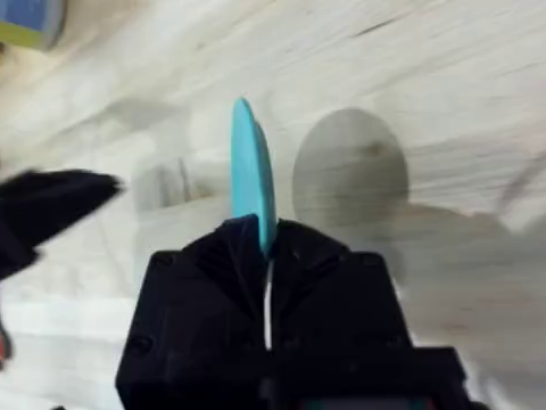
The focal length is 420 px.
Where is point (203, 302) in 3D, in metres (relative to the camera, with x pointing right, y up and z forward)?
(-0.022, -0.030, 0.130)

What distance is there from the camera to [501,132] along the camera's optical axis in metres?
0.253

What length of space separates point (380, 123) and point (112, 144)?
0.329m

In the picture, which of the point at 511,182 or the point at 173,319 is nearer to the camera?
the point at 173,319

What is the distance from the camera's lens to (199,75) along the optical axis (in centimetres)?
40.1

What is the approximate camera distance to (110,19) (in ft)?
1.592

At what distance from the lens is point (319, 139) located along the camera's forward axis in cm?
32.5

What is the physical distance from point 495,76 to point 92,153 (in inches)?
17.46

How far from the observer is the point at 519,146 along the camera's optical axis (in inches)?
9.74

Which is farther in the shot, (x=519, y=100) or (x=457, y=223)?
(x=457, y=223)

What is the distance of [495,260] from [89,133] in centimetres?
46.7

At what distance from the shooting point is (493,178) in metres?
0.256

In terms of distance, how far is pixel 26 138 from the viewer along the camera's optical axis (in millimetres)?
617

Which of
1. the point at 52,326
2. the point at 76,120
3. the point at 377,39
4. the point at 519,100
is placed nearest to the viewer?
the point at 519,100

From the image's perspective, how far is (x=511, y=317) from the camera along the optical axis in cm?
25.3

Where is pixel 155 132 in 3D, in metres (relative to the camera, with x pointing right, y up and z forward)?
(-0.126, 0.077, 0.441)

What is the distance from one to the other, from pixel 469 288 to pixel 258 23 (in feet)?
0.873

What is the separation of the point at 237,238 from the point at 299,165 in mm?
180

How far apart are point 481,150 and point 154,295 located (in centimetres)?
21.8

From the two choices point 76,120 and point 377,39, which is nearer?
point 377,39

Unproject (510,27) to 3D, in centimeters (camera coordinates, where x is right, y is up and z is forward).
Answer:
(14.0, 10.5, 24.8)

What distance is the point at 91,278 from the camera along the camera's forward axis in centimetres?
51.8

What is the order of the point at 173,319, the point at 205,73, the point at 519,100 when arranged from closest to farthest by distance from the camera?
the point at 173,319
the point at 519,100
the point at 205,73
